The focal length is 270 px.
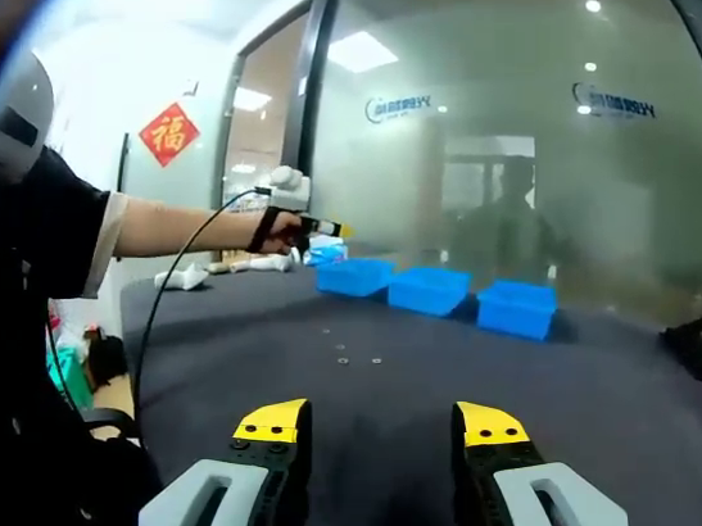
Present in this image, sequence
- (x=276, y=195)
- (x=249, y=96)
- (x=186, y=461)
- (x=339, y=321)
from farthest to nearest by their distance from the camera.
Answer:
(x=249, y=96) → (x=276, y=195) → (x=339, y=321) → (x=186, y=461)

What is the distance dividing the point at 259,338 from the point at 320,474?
222 mm

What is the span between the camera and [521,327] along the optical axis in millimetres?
325

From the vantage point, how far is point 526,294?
17.25 inches

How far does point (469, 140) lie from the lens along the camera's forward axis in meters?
0.61

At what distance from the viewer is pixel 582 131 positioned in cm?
40.3

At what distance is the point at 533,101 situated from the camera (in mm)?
472

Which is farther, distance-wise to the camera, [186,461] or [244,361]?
[244,361]

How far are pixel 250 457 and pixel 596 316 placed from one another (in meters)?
0.61

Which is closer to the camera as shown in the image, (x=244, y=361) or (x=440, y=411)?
(x=440, y=411)

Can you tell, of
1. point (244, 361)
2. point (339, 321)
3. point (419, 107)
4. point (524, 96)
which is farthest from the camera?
point (419, 107)

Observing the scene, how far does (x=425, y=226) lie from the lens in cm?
72.9

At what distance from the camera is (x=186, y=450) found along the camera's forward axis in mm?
129

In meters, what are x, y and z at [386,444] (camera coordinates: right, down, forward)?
(0.022, 0.125, 0.156)

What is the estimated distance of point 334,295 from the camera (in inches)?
20.81

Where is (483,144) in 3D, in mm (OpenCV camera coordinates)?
(327, -310, 587)

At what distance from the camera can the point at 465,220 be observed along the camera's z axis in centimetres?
64.8

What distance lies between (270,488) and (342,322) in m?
0.34

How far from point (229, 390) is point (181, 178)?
174.3 centimetres

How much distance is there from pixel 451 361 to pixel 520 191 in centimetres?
48.6

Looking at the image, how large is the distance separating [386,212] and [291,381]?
0.66m

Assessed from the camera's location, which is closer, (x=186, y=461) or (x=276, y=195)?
(x=186, y=461)

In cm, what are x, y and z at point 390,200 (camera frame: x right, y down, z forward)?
(11.8, -18.9, 80.0)
